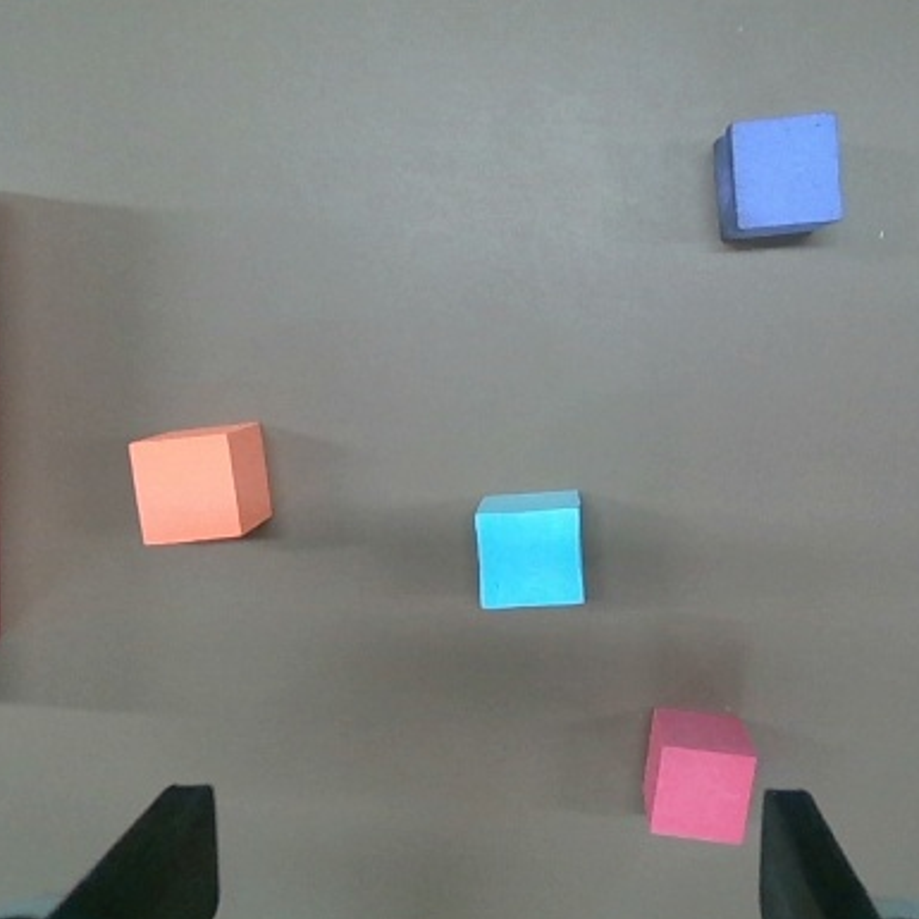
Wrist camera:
Q1. What's the grasp width for the block seen at column 201, row 476?
A1. 7.6 centimetres.

Q2. Tell me the distance between the camera and the block seen at column 201, row 476.
A2. 54.4 centimetres.

